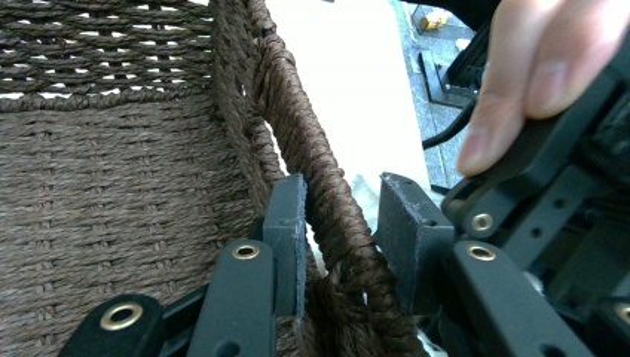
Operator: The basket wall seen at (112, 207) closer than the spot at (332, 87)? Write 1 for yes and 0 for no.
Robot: 1
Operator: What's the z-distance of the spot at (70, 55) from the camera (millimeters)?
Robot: 193 millimeters
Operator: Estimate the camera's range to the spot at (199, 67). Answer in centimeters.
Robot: 22 centimeters
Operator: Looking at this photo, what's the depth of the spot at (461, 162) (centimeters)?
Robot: 10 centimeters
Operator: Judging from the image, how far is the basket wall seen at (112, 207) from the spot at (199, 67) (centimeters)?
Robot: 11 centimeters
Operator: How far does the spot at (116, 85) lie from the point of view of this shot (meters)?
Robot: 0.22 meters
